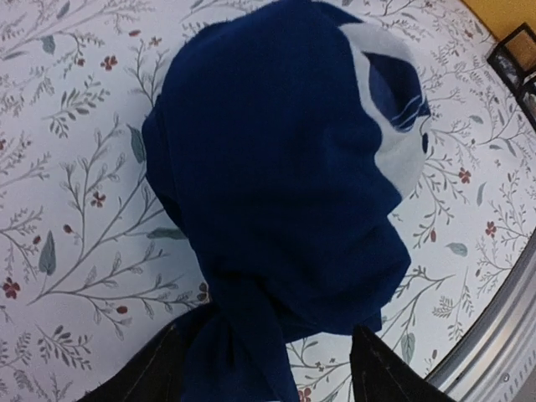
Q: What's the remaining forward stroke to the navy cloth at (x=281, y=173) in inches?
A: 2.5 inches
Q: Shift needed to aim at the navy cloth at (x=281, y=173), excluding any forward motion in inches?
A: 0.3 inches right, 1.5 inches up
